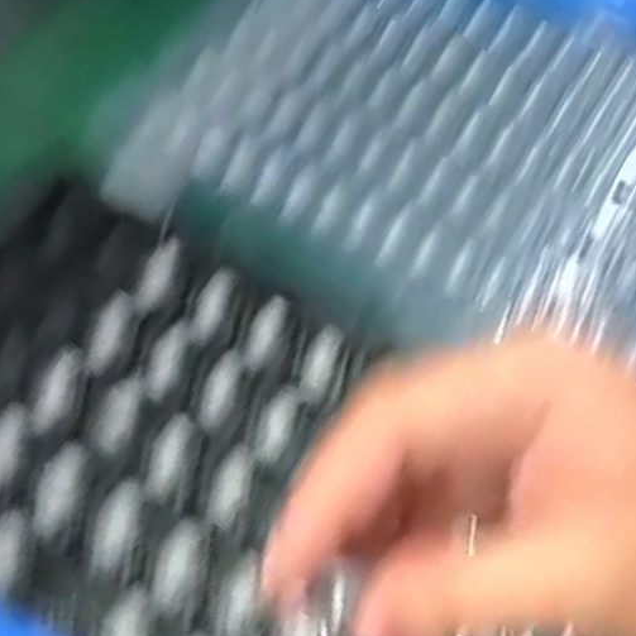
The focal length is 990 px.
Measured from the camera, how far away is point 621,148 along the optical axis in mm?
530

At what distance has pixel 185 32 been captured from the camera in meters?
1.963

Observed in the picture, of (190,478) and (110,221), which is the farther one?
(110,221)

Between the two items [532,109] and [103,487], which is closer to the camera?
[103,487]

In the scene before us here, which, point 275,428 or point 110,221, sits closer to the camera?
point 275,428

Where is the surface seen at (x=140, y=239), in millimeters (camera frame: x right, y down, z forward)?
(-94, -43, 549)

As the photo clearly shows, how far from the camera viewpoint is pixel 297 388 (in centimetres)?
47.9

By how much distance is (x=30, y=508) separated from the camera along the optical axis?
0.457m

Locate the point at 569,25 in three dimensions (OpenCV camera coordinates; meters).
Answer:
(0.155, -0.181, 0.594)

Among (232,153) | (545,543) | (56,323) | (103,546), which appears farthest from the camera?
(232,153)

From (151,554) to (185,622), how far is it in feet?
0.109

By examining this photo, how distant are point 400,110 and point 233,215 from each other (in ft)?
0.411

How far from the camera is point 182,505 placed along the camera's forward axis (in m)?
0.456

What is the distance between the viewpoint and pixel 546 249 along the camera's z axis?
52.5 cm

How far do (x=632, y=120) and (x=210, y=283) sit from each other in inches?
9.81

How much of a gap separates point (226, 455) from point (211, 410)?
25mm

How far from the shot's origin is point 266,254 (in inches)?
20.44

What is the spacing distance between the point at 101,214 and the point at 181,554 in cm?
19.9

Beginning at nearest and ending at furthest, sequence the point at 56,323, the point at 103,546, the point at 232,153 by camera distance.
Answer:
the point at 103,546, the point at 56,323, the point at 232,153

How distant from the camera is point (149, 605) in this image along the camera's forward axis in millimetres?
436

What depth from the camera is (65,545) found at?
17.72 inches

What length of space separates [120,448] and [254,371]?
70mm

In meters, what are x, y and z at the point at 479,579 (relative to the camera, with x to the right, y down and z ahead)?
(0.039, 0.063, 0.239)
